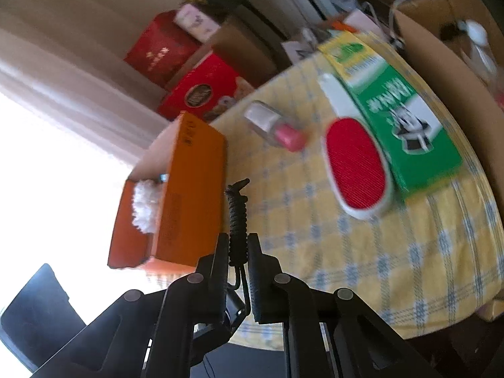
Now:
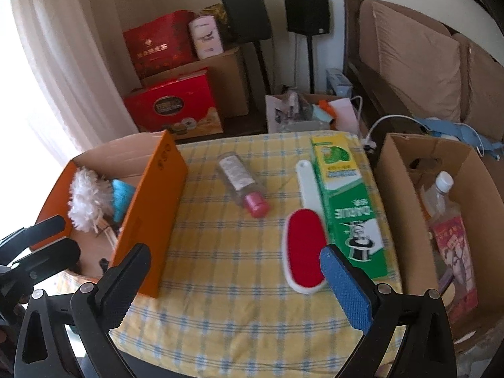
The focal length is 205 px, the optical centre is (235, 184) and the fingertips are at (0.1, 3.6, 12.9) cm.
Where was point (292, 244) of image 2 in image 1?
[335, 162]
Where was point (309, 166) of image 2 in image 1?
[332, 78]
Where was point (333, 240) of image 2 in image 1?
[380, 140]
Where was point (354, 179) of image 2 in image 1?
[378, 66]
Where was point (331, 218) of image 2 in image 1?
[369, 116]
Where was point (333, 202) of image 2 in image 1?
[363, 97]
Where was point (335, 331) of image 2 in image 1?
[419, 264]
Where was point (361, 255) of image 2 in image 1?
[418, 144]
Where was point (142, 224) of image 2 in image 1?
[183, 199]
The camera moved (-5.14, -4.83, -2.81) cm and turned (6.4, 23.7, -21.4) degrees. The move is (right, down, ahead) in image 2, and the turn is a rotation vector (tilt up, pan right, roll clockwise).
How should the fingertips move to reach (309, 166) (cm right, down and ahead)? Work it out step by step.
In image 1: (332, 78)
Lens distortion: too large to triangulate
Depth by eye ≈ 30.2 cm
Right of the camera ≈ 11.4 cm
Down from the camera ≈ -2.8 cm
Offset = (right, down, depth) - fingertips = (11.4, -2.8, 30.2) - (0.1, 3.6, 12.9) = (11.3, -6.4, 17.3) cm
Between the fingers? no
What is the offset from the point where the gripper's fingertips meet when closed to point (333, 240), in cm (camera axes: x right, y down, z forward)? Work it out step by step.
In image 1: (380, 140)
Lens distortion: too large to triangulate
Depth by eye ≈ 20.7 cm
Right of the camera ≈ 11.1 cm
Down from the camera ≈ 6.3 cm
Offset = (right, down, depth) - fingertips = (11.1, 6.3, 20.7) - (0.1, 3.6, 12.9) = (11.0, 2.7, 7.8) cm
Between the fingers? no
